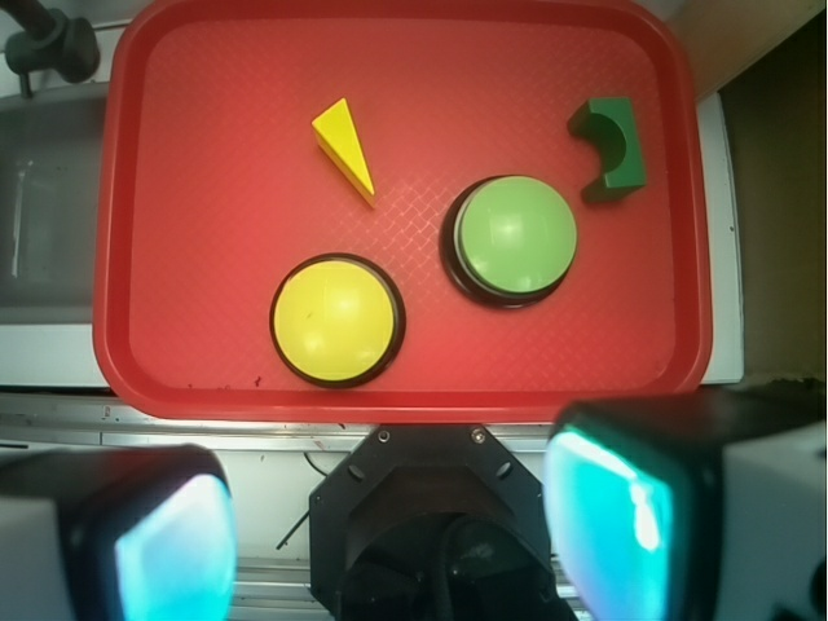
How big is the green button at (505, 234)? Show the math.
True size ~ 7.2 cm
Endpoints: (456, 234), (576, 234)
Size in pixels = 576 - 456 = 120 px
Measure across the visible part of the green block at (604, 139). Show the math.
True size ~ 6.5 cm
Endpoints: (596, 99), (617, 200)
Size in pixels = sqrt((617 - 596)**2 + (200 - 99)**2) = 103 px
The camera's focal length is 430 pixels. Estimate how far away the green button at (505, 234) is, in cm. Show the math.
Distance from the camera = focal length * true size / size in pixels = 430 * 7.2 / 120 = 25.8 cm
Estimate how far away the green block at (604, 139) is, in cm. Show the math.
Distance from the camera = focal length * true size / size in pixels = 430 * 6.5 / 103 = 27.1 cm
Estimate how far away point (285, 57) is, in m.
0.289
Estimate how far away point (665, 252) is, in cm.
28.9
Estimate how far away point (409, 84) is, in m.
0.290
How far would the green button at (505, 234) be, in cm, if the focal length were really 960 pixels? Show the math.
Distance from the camera = focal length * true size / size in pixels = 960 * 7.2 / 120 = 57.6 cm
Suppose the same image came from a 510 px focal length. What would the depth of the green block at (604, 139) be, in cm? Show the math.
Distance from the camera = focal length * true size / size in pixels = 510 * 6.5 / 103 = 32.2 cm
